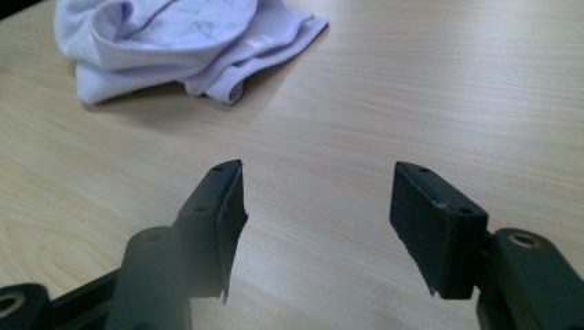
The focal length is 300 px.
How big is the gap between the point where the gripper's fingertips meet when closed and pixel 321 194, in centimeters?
6.6

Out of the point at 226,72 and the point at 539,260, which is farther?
the point at 226,72

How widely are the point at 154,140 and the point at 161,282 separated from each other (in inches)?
7.93

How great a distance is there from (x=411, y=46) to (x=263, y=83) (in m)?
0.135

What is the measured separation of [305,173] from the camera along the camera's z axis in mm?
190

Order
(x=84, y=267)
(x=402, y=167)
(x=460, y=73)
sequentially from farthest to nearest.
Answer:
(x=460, y=73) > (x=84, y=267) > (x=402, y=167)

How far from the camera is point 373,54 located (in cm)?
26.4

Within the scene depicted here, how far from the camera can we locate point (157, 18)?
28.2 centimetres

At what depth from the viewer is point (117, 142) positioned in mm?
238

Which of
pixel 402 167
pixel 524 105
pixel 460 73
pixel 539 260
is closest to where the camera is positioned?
pixel 539 260

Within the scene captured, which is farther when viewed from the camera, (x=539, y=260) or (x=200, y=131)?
(x=200, y=131)

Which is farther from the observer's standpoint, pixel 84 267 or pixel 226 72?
pixel 226 72

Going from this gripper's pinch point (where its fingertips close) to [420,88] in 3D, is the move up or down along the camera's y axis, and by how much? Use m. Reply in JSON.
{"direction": "up", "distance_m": 0.067}

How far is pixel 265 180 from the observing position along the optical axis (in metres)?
0.191

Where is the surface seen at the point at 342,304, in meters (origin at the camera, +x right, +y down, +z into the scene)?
(0.024, 0.064, 0.137)

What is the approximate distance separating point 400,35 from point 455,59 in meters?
0.060

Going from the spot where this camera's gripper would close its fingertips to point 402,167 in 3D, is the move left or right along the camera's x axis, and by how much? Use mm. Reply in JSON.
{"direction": "right", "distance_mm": 27}

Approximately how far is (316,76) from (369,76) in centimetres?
4.5

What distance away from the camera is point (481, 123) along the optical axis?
7.69 inches

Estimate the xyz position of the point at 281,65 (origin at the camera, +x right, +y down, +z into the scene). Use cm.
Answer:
(-0.8, -9.2, 27.4)

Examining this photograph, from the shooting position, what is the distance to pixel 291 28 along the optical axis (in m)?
0.284

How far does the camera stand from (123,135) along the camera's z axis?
24.3 centimetres

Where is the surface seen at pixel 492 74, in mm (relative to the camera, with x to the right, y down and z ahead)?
(153, -69, 224)

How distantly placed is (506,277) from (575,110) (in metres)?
0.198

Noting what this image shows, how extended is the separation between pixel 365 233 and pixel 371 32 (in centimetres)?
21.5

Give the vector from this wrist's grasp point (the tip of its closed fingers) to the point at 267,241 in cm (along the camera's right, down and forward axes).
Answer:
(-2.2, 3.3, 5.1)

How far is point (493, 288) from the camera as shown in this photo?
6.7 centimetres
